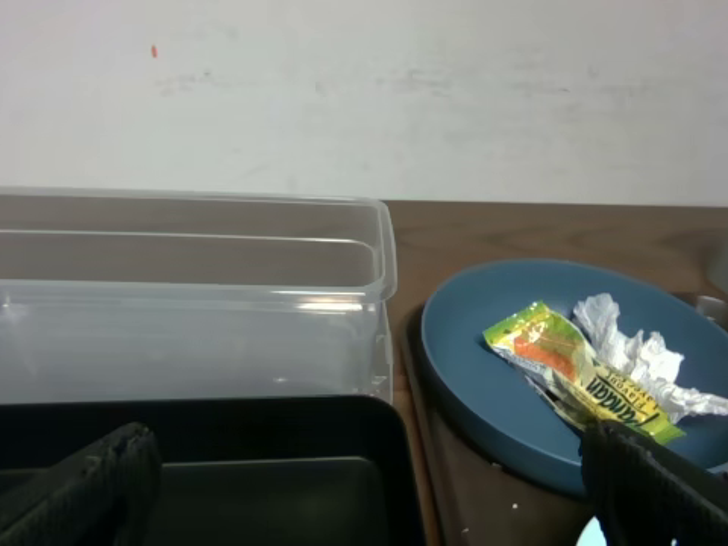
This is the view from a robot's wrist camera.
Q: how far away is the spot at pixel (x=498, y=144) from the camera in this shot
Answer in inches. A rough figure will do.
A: ~22 in.
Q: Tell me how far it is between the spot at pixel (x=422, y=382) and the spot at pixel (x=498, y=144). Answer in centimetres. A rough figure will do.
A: ~35 cm.
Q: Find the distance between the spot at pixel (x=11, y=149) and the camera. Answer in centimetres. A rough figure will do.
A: ~54 cm.
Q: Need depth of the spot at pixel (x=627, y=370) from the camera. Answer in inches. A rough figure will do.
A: ~12 in.
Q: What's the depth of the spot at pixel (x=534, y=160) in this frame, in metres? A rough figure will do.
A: ~0.58 m.
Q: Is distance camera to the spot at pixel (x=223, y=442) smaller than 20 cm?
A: No.
